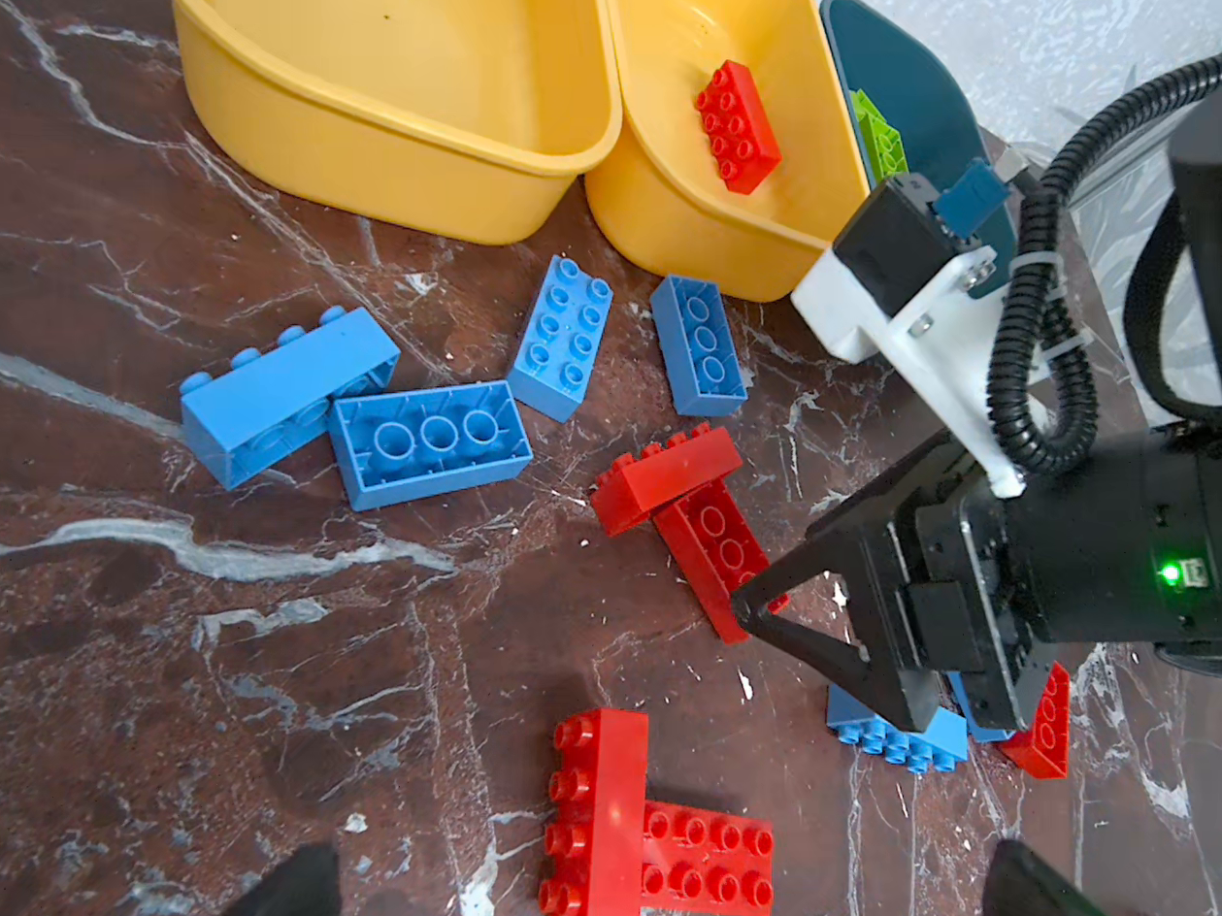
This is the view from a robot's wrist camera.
### To crop away whatever lies beyond the red lego at (x=743, y=143), on the side opposite the on-edge blue lego at (x=549, y=377), which edge of the image would you trim, left or right?
Options: left | right
right

### Suppose the image is rotated so its right edge becomes the top edge. Would the on-edge blue lego at (x=549, y=377) be above or below the red lego at (x=743, y=143)?
Options: above | below
below

